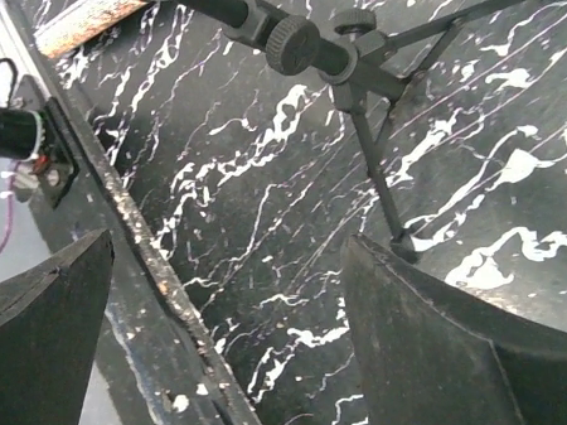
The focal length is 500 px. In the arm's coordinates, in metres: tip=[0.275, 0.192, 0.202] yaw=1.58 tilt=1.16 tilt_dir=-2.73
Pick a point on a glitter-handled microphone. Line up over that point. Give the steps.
Glitter-handled microphone: pixel (112, 0)
Going straight down, the gripper lands at: (444, 245)
Offset right in the picture ≈ -0.280 m
Offset up in the picture ≈ 0.234 m
Picture right, in the arm's axes = (cos(yaw), sin(yaw)) = (cos(1.58), sin(1.58)) = (-0.009, 1.000)
Picture up, in the arm's axes = (-sin(yaw), cos(yaw)) = (-1.000, -0.009)
Move = offset right × picture right + offset up × picture up = -0.280 × (-0.009, 1.000) + 0.234 × (-1.000, -0.009) = (-0.231, -0.282) m
New position = tip + move = (0.275, 0.192) + (-0.231, -0.282) = (0.044, -0.090) m
Distance to move = √((-0.231)² + (-0.282)²) = 0.365 m
Lined up to begin with (within 0.02 m)? 0.365 ≥ 0.02, so no
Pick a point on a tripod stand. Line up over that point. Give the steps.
Tripod stand: pixel (348, 61)
Going straight down, the gripper lands at: (444, 245)
Offset right in the picture ≈ -0.009 m
Offset up in the picture ≈ 0.088 m
Picture right, in the arm's axes = (cos(yaw), sin(yaw)) = (cos(1.58), sin(1.58)) = (-0.009, 1.000)
Picture up, in the arm's axes = (-sin(yaw), cos(yaw)) = (-1.000, -0.009)
Move = offset right × picture right + offset up × picture up = -0.009 × (-0.009, 1.000) + 0.088 × (-1.000, -0.009) = (-0.088, -0.010) m
New position = tip + move = (0.275, 0.192) + (-0.088, -0.010) = (0.187, 0.182) m
Distance to move = √((-0.088)² + (-0.010)²) = 0.089 m
Lined up to begin with (within 0.02 m)? 0.089 ≥ 0.02, so no
